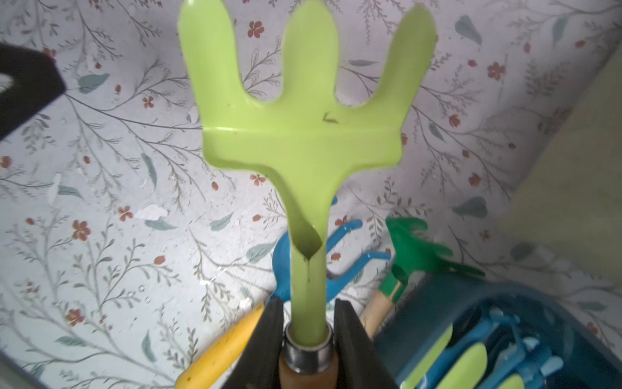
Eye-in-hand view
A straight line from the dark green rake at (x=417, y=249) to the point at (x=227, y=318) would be 0.190 metres long.
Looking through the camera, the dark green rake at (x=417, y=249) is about 0.203 metres away.
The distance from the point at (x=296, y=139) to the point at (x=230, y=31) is 0.036 metres.
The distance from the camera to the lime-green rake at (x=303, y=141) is 0.076 metres.
